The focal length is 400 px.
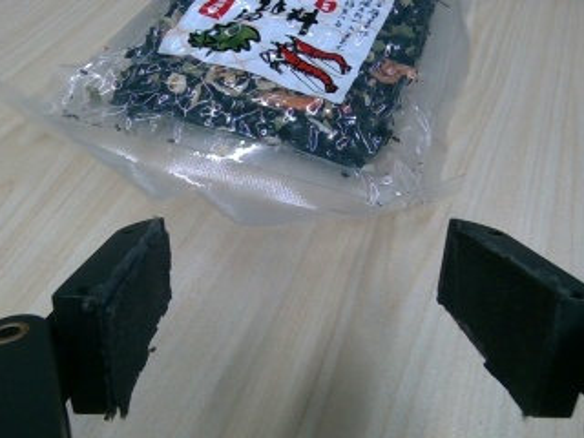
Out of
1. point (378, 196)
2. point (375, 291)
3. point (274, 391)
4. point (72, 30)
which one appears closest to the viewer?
point (274, 391)

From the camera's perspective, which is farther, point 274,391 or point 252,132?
point 252,132

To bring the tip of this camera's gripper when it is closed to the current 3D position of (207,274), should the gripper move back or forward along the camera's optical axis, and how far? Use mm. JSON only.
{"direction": "forward", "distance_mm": 37}

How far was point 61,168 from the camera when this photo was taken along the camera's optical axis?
0.573 ft

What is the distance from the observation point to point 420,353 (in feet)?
0.45

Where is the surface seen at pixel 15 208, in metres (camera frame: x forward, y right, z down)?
(0.163, -0.119, -0.004)

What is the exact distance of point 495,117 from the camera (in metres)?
0.20

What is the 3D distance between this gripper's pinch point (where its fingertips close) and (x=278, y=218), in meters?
0.05

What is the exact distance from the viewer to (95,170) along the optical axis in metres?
0.17

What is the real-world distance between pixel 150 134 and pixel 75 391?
5.67 inches

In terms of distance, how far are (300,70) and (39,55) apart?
0.496 ft

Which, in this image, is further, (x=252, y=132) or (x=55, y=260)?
(x=252, y=132)

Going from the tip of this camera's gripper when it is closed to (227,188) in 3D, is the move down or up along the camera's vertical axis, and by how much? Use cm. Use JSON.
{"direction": "up", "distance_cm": 2.1}

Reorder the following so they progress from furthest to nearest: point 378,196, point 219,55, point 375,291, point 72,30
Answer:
point 72,30, point 219,55, point 378,196, point 375,291

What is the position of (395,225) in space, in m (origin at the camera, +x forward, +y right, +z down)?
(0.165, 0.042, 0.003)

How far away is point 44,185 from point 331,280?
13.2 cm

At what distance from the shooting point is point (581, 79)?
21.7cm

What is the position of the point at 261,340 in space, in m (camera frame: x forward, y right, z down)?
(0.138, -0.011, 0.042)

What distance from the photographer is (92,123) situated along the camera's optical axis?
0.19m

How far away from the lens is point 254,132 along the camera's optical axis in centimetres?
17.8

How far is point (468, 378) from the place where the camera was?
135 millimetres

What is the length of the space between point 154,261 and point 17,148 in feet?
0.48

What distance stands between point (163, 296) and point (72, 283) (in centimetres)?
2.6

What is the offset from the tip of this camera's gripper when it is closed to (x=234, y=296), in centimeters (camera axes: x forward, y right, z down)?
(3.2, -2.5, 2.1)

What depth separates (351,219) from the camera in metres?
0.17

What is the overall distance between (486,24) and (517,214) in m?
0.14
